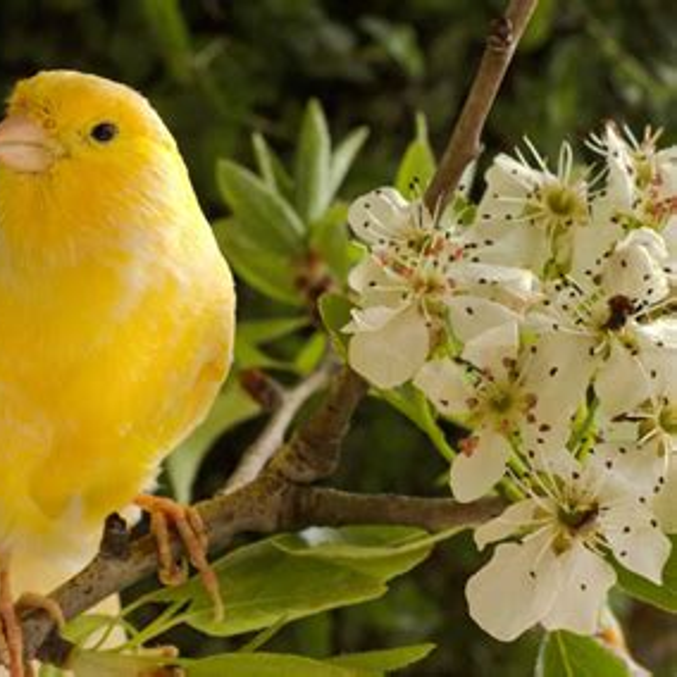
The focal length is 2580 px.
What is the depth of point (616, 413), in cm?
37.2
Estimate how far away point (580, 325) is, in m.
0.374
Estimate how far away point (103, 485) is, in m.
0.428
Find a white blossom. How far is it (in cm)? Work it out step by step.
Location: (563, 551)
Opposite edges: (473, 618), (644, 497)
Span in pixels = sqrt((644 - 473)**2 + (618 - 497)**2) = 209 px
Real span ~ 3.1 cm
Distance from the camera = focal length * real span / span in pixels = 2580 * 3.1 / 209 = 38.3 cm
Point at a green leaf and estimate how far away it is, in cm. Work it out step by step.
Location: (301, 578)
Opposite edges: (156, 599), (451, 535)
Span in pixels = sqrt((451 - 156)**2 + (599 - 535)**2) = 302 px
Real span ~ 4.8 cm
Distance from the camera = focal length * real span / span in pixels = 2580 * 4.8 / 302 = 41.0 cm
